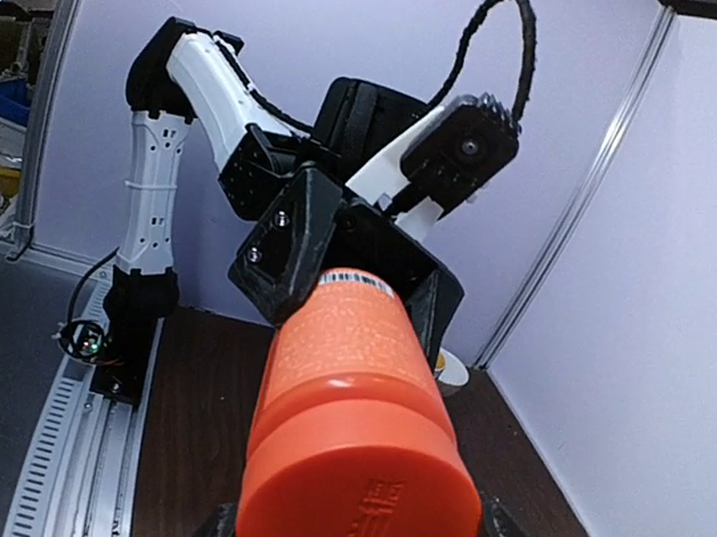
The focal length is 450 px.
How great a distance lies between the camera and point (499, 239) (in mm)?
904

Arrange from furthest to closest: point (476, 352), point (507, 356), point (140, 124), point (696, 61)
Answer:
point (476, 352), point (507, 356), point (696, 61), point (140, 124)

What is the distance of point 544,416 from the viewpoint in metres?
0.83

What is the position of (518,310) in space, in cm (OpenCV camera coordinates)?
(36.5, 9.4, 98.7)

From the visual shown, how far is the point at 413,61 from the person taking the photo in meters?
0.68

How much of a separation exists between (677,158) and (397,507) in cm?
89.1

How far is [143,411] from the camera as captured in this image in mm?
506

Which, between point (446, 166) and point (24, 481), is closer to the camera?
point (446, 166)

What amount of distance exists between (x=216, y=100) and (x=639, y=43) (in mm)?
877

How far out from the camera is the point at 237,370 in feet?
2.16

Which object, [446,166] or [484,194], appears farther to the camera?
[484,194]

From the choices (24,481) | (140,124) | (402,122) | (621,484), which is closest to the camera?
(402,122)

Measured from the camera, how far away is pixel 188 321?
0.71 meters

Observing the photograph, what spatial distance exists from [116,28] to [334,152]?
1.718 ft

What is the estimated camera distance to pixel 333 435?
75 mm

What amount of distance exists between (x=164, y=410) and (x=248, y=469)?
51.9cm

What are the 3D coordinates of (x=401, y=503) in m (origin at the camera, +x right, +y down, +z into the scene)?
(0.008, 0.043, 0.075)

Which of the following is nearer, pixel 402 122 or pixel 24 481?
pixel 402 122

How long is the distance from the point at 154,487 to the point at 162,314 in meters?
0.22

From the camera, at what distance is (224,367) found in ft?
2.13

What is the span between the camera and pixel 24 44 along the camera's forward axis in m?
1.18

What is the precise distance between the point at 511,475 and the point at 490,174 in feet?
2.19

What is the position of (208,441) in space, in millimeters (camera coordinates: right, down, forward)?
(-187, 215, 513)
